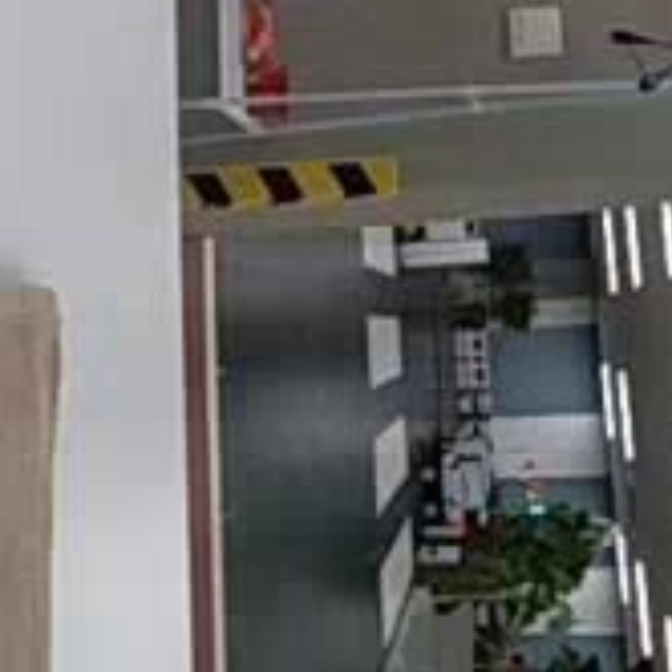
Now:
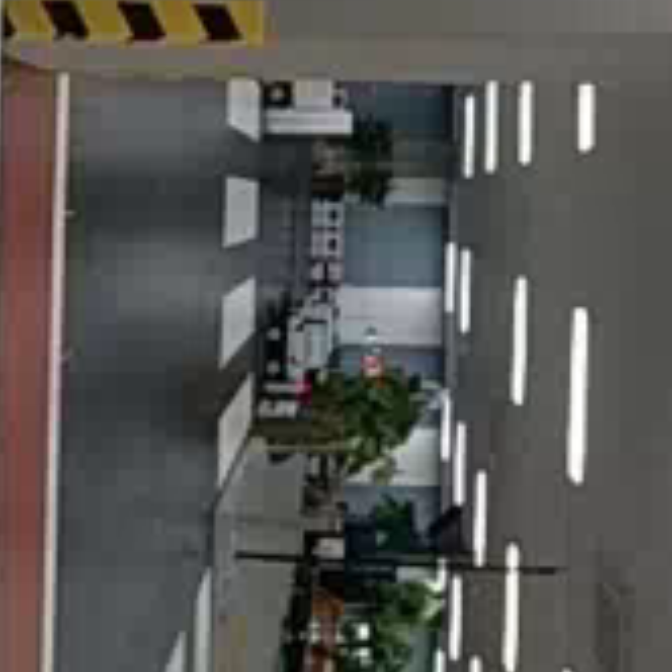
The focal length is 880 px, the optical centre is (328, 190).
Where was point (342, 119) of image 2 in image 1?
[476, 247]
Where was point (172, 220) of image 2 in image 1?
[317, 365]
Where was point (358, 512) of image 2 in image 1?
[535, 666]
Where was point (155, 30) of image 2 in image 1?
[295, 192]
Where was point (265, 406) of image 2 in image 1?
[426, 553]
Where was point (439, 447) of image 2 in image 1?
[617, 590]
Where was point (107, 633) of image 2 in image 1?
out of view
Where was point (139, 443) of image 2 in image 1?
[302, 601]
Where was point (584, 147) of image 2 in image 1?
out of view
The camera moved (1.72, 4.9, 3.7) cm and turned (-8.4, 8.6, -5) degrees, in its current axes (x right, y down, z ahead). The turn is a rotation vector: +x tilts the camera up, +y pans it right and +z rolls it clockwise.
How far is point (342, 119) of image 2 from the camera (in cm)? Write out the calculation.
In image 1: (476, 247)
Lens distortion: small
With the camera's turn undone = (476, 247) rotated by (8.4, -8.6, 5) degrees = (343, 125)
Shift in y = 125 - 119 = 6 px, too small to triangulate
Depth ~ 910.9 cm
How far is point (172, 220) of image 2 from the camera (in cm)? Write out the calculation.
In image 1: (317, 365)
Lens distortion: small
With the camera's turn undone = (317, 365) rotated by (8.4, -8.6, 5) degrees = (175, 228)
Shift in y = 228 - 220 = 8 px, too small to triangulate
Depth ~ 497.1 cm
